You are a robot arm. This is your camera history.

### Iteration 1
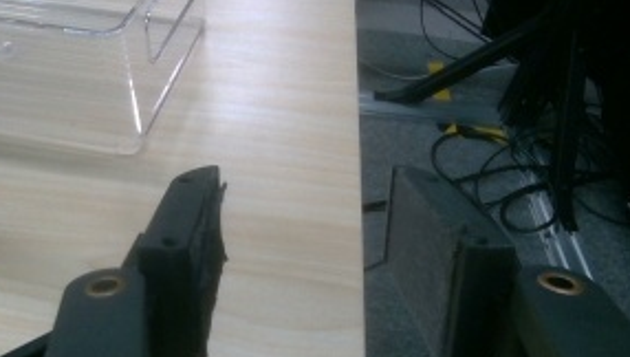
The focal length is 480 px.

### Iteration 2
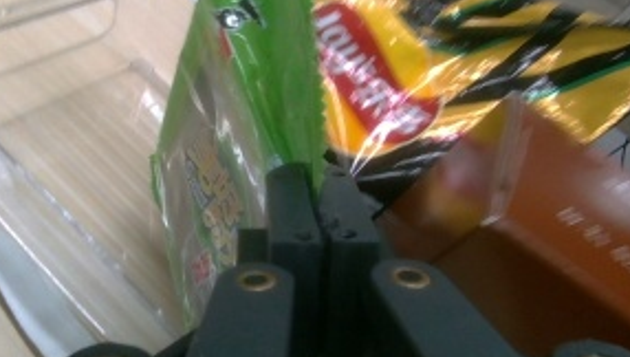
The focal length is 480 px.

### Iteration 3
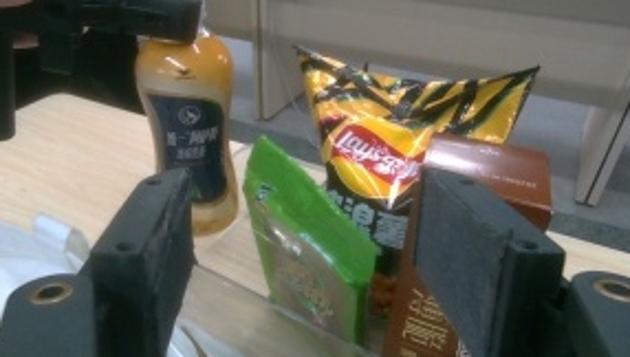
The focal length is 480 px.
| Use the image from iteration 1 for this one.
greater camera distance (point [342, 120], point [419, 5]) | point [419, 5] |
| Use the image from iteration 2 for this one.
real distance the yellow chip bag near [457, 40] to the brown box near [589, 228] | 10.6 centimetres |
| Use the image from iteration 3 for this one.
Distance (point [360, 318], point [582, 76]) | 141.4 centimetres |
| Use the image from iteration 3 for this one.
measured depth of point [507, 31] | 143.7 centimetres |
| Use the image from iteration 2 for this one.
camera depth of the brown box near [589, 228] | 9.2 centimetres |
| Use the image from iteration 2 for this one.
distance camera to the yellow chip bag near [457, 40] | 18.0 centimetres |
